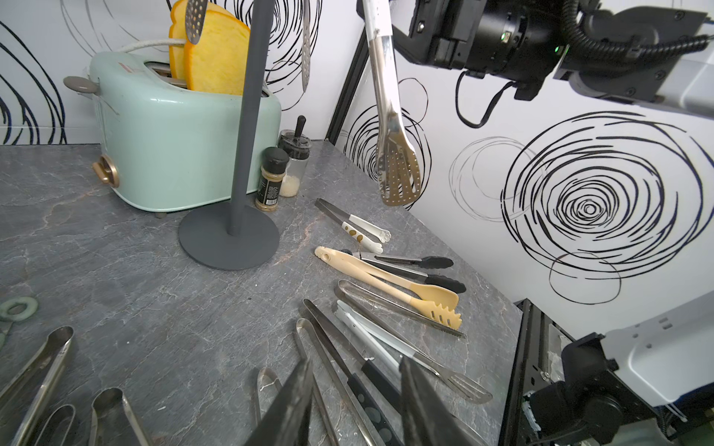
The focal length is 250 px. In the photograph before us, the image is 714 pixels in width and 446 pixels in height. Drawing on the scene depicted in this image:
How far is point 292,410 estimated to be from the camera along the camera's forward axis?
0.221 ft

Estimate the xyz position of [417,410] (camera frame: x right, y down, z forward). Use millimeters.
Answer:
(17, 48, 69)

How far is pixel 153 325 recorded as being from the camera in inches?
10.46

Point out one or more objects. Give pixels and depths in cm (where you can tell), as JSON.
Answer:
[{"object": "small black-capped spice jar", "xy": [272, 179], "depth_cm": 42.0}, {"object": "clear shaker", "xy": [296, 162]}]

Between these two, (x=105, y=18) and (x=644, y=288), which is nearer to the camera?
(x=105, y=18)

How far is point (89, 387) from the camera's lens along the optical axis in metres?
0.21

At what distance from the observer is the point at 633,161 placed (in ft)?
1.54

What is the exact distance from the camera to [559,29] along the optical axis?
0.23 meters

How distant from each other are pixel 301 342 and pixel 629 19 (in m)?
0.42

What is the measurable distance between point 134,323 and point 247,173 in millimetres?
195

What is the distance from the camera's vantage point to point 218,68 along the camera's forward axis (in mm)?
333

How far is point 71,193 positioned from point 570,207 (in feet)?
2.84

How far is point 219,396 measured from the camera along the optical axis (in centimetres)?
24.8

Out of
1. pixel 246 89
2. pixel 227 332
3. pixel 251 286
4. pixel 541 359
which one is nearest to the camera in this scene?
pixel 246 89

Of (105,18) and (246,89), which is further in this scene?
(105,18)

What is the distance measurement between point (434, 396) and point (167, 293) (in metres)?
0.33

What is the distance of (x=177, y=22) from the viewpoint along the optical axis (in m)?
0.32

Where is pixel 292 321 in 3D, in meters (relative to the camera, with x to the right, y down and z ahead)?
(-0.083, 0.120, 0.335)
